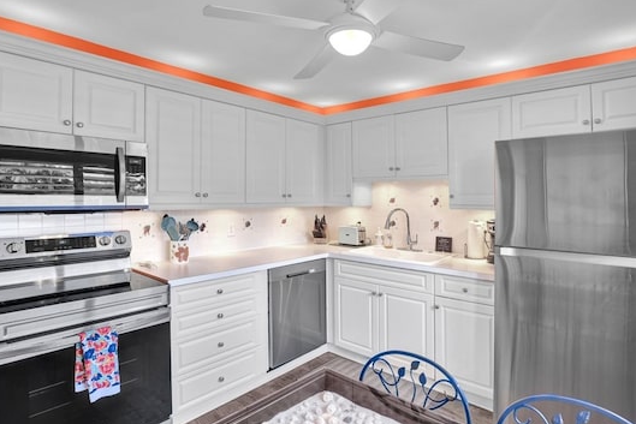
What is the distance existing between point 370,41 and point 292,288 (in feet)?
6.71

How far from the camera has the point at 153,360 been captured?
2.21 metres

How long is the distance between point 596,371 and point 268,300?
210 cm

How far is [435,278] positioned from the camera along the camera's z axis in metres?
2.70

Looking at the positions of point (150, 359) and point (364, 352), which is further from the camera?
point (364, 352)

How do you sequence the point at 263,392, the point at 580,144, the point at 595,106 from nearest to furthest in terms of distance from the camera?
the point at 580,144
the point at 595,106
the point at 263,392

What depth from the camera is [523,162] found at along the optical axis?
2.08 metres

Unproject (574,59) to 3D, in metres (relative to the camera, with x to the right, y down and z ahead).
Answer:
(1.86, -1.11, 2.60)

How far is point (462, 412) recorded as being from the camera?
8.23 feet

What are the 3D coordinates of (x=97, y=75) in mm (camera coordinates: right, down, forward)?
(-1350, -846, 2335)

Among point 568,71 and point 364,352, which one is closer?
point 568,71

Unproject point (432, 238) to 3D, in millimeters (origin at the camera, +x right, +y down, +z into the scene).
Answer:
(1059, 243, 3402)

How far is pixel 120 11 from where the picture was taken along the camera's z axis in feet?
6.76

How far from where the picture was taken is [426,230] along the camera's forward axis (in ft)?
11.3

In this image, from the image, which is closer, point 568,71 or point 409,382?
point 568,71

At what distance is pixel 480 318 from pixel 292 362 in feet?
5.09

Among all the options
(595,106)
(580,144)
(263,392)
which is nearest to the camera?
(580,144)

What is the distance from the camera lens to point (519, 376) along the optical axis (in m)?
2.10

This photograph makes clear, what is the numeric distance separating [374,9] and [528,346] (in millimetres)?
1941

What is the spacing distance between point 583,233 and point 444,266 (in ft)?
3.21

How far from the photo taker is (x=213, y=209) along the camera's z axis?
3.20 meters

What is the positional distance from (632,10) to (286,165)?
104 inches

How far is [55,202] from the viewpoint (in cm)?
215
